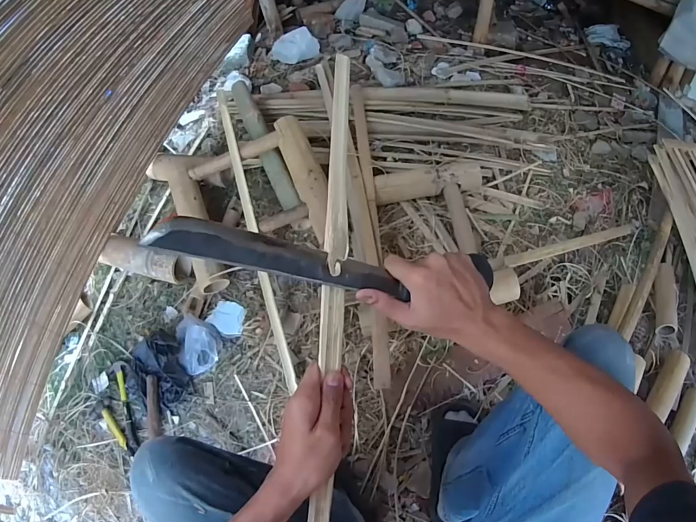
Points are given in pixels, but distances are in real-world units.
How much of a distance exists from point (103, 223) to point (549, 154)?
1395 millimetres

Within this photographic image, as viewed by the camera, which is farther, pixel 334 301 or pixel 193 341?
pixel 193 341

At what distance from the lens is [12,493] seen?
27.82 inches

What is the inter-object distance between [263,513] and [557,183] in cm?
111.9

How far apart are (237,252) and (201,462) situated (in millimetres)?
256

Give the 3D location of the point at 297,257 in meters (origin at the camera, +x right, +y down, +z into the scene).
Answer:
(-0.051, -0.004, 0.388)

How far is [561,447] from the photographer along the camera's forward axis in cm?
35.7

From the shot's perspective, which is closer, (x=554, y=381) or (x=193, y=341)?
(x=554, y=381)

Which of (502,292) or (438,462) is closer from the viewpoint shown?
(438,462)

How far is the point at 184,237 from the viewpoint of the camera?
354 millimetres

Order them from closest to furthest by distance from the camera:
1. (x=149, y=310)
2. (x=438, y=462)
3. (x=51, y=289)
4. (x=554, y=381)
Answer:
1. (x=554, y=381)
2. (x=438, y=462)
3. (x=51, y=289)
4. (x=149, y=310)

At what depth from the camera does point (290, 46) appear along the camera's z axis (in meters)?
1.391

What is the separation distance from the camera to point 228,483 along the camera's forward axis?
394mm

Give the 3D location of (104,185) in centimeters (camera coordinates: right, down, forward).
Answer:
(-69.1, -22.3, 92.8)

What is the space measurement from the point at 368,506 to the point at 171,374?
58.5 centimetres

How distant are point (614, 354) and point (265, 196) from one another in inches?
39.22

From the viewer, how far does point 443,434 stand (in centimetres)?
78.5

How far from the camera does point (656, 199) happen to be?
2.983ft

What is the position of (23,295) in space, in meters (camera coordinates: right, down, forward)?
(-0.832, 0.086, 0.730)

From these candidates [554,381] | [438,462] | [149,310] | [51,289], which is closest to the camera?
[554,381]

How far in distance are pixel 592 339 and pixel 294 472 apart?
36.9 cm

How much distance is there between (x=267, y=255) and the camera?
0.373 metres

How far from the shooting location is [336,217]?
417 millimetres
